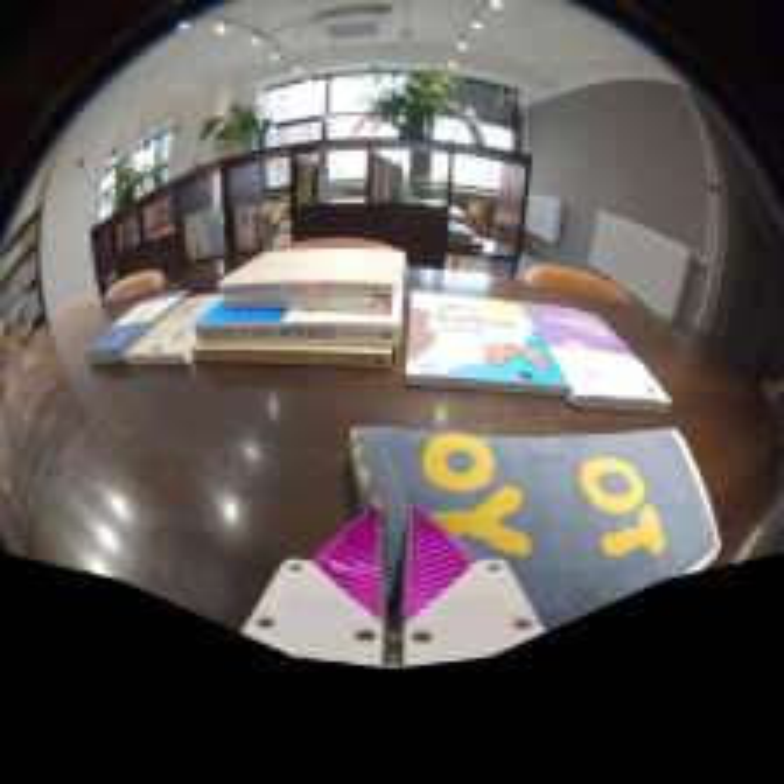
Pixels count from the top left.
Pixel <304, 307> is 5 centimeters above the table.
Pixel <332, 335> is 3 centimeters above the table.
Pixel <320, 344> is 2 centimeters above the table.
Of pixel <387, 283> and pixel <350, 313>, pixel <387, 283> is higher.
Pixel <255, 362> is 0 centimeters above the table.
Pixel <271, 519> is 0 centimeters above the table.
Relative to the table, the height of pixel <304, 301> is 6 centimeters.
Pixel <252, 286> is 8 centimeters above the table.
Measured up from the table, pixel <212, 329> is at 4 centimeters.
